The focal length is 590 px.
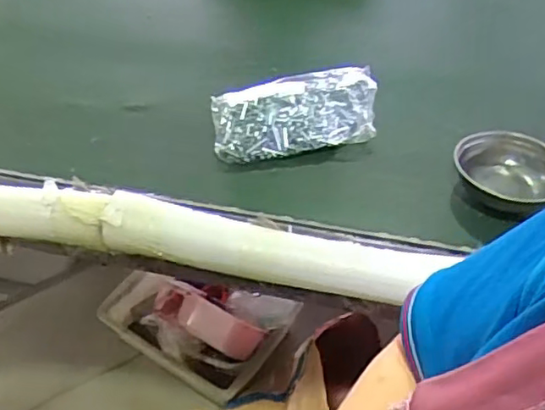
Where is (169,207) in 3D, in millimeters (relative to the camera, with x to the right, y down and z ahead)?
(-147, 4, 845)

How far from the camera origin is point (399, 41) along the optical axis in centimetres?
137.7

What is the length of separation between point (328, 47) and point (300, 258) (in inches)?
27.57

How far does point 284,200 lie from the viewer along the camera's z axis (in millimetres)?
884

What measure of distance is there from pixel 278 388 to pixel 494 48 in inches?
40.59

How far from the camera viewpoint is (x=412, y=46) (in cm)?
138.4

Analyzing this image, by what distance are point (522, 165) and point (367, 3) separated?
64.3cm

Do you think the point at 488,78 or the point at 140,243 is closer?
the point at 140,243

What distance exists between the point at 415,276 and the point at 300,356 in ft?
2.681

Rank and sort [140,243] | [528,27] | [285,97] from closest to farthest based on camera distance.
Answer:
[140,243]
[285,97]
[528,27]

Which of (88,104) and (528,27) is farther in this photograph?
(528,27)

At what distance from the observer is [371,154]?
97.0cm

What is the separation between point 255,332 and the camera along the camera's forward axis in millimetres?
1628

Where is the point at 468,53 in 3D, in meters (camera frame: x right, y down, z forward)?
(0.453, -0.349, 1.358)

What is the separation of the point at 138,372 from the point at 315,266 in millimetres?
1104

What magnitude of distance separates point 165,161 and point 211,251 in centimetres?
26.0

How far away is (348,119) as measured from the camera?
102.3 cm

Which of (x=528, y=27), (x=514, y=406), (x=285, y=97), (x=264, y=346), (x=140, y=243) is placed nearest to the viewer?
(x=514, y=406)

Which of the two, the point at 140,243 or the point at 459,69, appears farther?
the point at 459,69

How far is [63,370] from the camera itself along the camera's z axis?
5.499ft

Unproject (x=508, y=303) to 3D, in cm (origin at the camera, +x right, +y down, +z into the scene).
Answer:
(11.7, 4.9, 29.4)

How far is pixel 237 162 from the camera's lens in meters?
0.946

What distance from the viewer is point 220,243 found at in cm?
80.3
